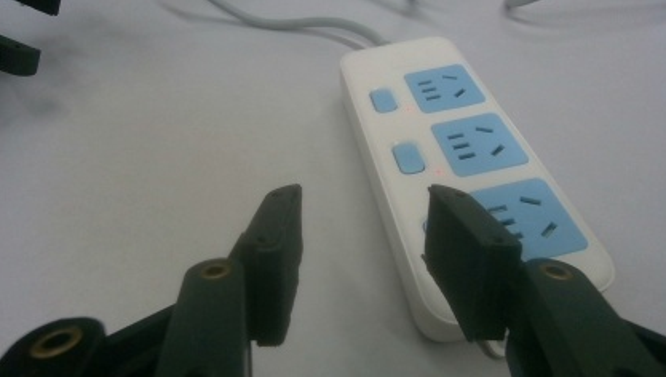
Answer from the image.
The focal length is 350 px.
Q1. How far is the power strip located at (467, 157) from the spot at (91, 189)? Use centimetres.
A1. 20.7

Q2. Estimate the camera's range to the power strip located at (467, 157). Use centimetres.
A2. 15.4

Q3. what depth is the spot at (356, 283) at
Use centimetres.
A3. 15.6

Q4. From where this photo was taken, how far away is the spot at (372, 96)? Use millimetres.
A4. 185

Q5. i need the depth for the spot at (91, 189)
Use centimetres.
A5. 20.3

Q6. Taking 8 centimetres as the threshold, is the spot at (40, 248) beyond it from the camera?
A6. Yep.

